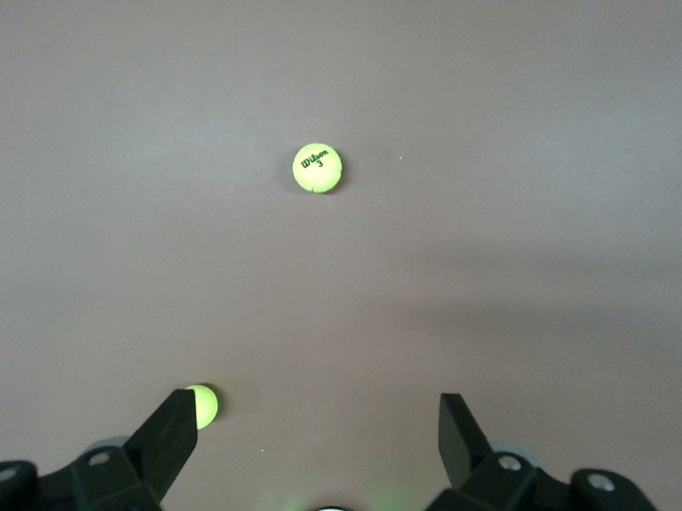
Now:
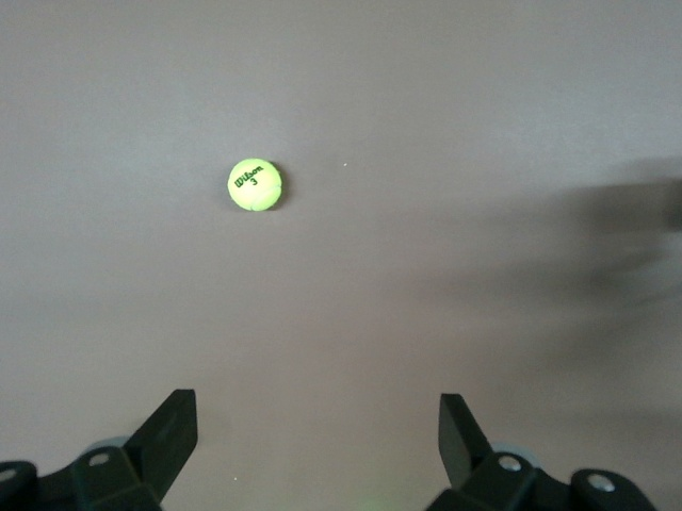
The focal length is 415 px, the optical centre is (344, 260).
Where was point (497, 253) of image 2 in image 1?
[533, 253]
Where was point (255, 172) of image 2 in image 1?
[321, 155]
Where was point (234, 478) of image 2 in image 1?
[262, 449]
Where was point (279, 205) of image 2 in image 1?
[337, 190]
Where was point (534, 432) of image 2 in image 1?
[552, 427]
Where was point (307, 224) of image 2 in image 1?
[360, 209]
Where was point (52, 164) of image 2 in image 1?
[127, 133]
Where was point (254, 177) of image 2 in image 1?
[320, 159]
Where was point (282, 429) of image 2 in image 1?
[314, 404]
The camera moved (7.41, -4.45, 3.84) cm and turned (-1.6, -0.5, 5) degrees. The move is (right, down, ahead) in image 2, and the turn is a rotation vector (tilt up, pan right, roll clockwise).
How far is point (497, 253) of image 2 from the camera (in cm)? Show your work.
Same point in image 1: (533, 253)
Lens distortion: small
With the camera's turn undone = (533, 253) rotated by (1.6, 0.5, -5) degrees = (536, 225)
Shift in x = 536 - 497 = 39 px
Pixels from centre = 536 - 344 = 192 px
Depth = (focal length * move right - pixels from centre * move ahead) / shift = (415 * 7.41 - 192 * 3.84) / 39 = (3075.15 - 737.28) / 39 = 2337.87 / 39 = 59.9 cm
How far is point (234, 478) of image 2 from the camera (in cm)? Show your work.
Same point in image 1: (262, 449)
Lens distortion: small
With the camera's turn undone = (262, 449) rotated by (1.6, 0.5, -5) degrees = (283, 441)
Shift in x = 283 - 234 = 49 px
Pixels from centre = 283 - 344 = -61 px
Depth = (focal length * move right - pixels from centre * move ahead) / shift = (415 * 7.41 - (-61) * 3.84) / 49 = (3075.15 - (-234.24)) / 49 = 3309.39 / 49 = 67.5 cm
